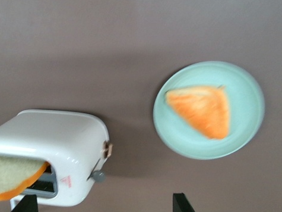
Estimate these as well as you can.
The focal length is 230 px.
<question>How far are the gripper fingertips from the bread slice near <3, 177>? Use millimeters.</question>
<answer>The fingertips are 290 mm from the bread slice near <3, 177>.</answer>
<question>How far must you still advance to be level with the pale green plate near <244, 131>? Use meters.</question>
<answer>Approximately 0.296 m.</answer>
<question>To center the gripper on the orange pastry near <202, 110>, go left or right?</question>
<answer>Right!</answer>
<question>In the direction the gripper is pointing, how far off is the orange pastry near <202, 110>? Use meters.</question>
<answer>0.270 m.</answer>
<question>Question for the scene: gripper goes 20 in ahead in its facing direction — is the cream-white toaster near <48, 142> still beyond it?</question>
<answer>no</answer>
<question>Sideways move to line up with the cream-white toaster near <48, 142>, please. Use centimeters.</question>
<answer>That's 11.9 cm to the left.</answer>
